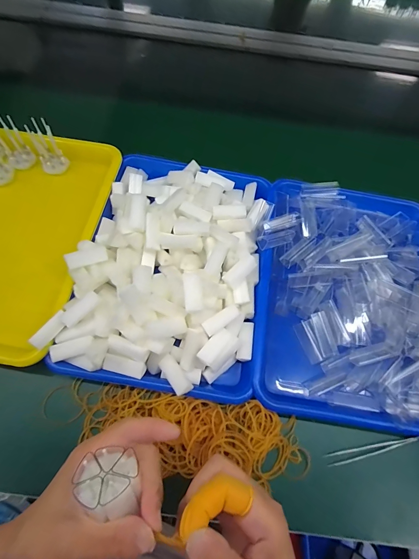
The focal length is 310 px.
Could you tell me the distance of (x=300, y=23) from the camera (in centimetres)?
145.3

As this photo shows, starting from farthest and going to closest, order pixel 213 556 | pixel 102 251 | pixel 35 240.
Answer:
pixel 35 240 → pixel 102 251 → pixel 213 556

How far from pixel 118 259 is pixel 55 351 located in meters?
0.126

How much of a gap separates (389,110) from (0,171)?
1.741 meters

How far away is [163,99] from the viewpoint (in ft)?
2.594

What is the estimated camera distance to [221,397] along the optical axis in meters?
0.347

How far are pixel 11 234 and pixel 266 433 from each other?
1.687 feet

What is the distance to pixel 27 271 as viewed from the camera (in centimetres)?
57.1

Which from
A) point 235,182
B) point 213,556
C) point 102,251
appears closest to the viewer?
point 213,556

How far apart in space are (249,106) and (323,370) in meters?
1.399

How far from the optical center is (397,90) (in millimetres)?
1480

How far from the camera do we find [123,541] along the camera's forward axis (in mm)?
191

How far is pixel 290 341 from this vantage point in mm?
399

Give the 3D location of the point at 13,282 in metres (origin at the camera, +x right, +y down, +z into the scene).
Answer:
(-0.352, 0.006, 0.553)

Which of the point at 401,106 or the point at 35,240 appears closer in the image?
the point at 35,240

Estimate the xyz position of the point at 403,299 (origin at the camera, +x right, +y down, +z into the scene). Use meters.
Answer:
(0.244, 0.026, 0.388)

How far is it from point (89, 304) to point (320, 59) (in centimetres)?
164.7

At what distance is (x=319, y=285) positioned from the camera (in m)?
0.410

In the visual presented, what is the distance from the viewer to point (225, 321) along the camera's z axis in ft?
1.168

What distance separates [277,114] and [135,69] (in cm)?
101.5

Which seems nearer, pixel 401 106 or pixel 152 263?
pixel 152 263

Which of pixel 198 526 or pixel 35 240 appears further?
pixel 35 240

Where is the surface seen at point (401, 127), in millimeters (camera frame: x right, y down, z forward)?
(955, -753, 1531)
